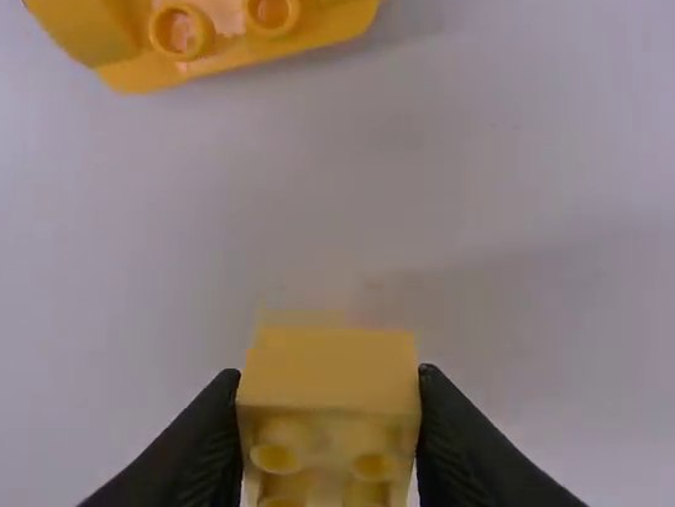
The yellow block at (328, 365) lies roughly 1.0cm from the fingertips.
